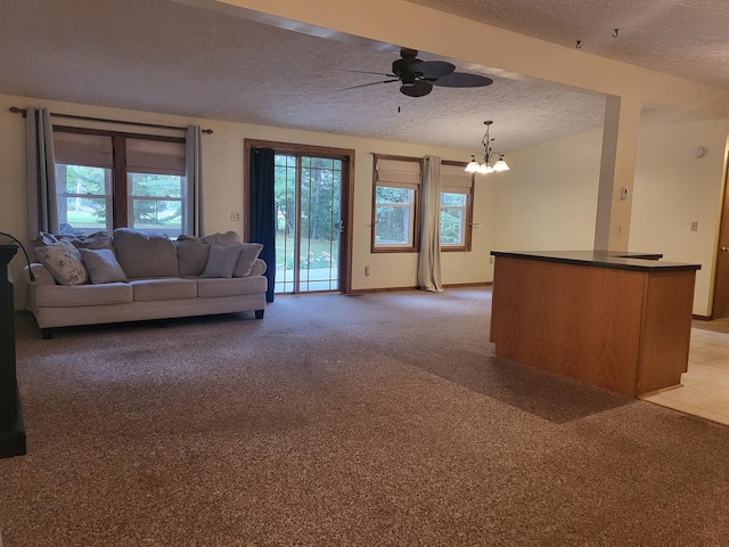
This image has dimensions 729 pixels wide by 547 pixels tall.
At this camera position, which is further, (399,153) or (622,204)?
(399,153)

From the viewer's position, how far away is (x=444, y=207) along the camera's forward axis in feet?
26.8

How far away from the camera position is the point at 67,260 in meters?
4.39

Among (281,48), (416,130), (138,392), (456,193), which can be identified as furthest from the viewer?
(456,193)

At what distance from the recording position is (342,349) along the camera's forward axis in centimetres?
421

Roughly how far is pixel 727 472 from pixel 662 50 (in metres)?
3.37

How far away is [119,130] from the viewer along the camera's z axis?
552cm

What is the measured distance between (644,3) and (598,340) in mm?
2221

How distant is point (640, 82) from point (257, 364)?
13.8 feet

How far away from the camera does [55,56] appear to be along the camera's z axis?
414 cm

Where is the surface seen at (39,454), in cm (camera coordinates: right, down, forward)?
(-149, 83, 226)

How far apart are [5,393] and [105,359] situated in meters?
1.57

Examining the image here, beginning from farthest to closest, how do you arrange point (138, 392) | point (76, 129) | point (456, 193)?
1. point (456, 193)
2. point (76, 129)
3. point (138, 392)

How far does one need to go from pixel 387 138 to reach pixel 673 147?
368cm

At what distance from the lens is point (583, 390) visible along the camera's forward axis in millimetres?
3361

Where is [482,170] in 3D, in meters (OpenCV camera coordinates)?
(1.50, -1.31, 6.29)

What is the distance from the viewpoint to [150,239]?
528 cm

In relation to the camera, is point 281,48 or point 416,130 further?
point 416,130

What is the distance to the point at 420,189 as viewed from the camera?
7801 millimetres

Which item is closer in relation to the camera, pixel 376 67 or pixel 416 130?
pixel 376 67

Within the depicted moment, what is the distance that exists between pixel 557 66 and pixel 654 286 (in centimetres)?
197

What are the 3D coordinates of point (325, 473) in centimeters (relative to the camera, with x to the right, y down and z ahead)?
(-17, 87, 215)

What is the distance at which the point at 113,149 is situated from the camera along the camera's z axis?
5.52 metres
